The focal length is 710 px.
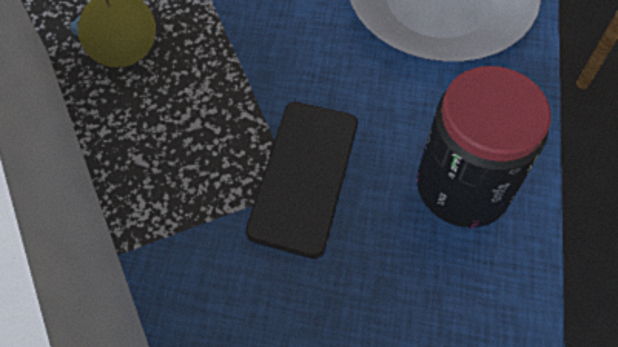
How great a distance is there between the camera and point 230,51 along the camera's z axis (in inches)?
28.06

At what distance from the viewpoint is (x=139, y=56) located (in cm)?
67.6

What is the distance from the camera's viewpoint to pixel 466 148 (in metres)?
0.526

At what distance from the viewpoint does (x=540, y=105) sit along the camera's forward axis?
0.530m

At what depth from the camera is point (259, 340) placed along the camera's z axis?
1.927 feet

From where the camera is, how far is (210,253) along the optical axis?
0.618 m
